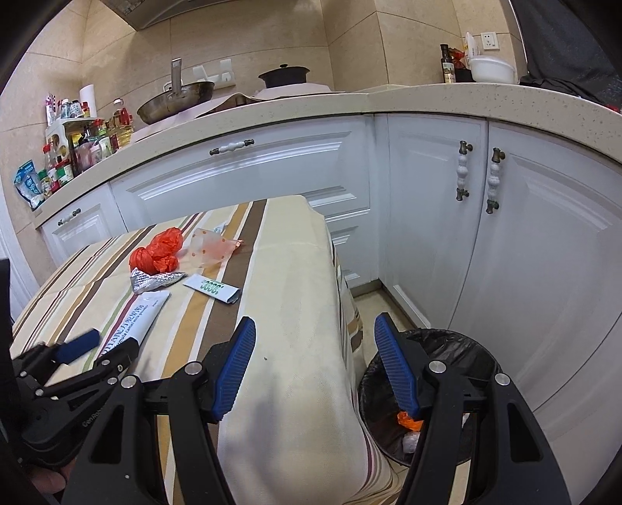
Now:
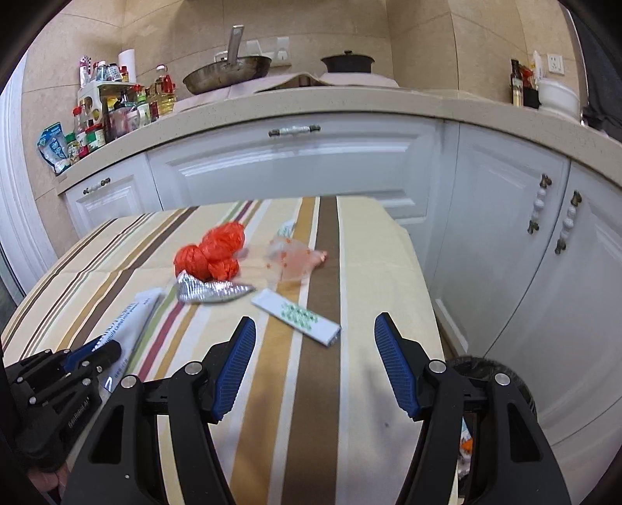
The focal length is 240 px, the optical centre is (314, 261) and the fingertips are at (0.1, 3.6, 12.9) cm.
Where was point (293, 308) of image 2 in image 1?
[208, 282]
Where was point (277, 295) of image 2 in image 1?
[201, 276]
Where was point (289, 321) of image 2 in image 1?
[205, 291]
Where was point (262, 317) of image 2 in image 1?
[189, 293]
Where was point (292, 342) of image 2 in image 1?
[206, 305]
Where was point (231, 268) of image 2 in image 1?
[170, 262]
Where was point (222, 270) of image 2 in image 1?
[163, 264]
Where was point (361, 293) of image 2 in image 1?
[265, 267]
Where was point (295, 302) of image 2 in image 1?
[213, 278]
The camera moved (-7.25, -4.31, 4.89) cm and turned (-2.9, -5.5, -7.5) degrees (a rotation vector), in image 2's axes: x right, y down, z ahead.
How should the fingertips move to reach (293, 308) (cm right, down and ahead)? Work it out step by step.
Match in image 1: (208, 282)
Lens distortion: too large to triangulate
Depth ≈ 20.1 cm
Right of the camera ≈ -1.8 cm
Down from the camera ≈ 4.1 cm
From the fingertips = (right, down, depth) − fingertips = (-1.8, 4.1, 20.1) − (0.1, 3.6, 12.9) = (-1.9, 0.5, 7.2) cm
Between the fingers? no
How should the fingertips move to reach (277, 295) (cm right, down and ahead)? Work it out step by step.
Match in image 1: (201, 276)
Lens distortion: too large to triangulate
Depth ≈ 22.0 cm
Right of the camera = (x − centre x) × depth ÷ focal length = (277 − 314) × 22.0 ÷ 240 = -3.4 cm
Down from the camera = (y − centre y) × depth ÷ focal length = (295 − 261) × 22.0 ÷ 240 = 3.1 cm
From the fingertips = (right, down, depth) − fingertips = (-3.4, 3.1, 22.0) − (0.1, 3.6, 12.9) = (-3.5, -0.5, 9.1) cm
Between the fingers? no
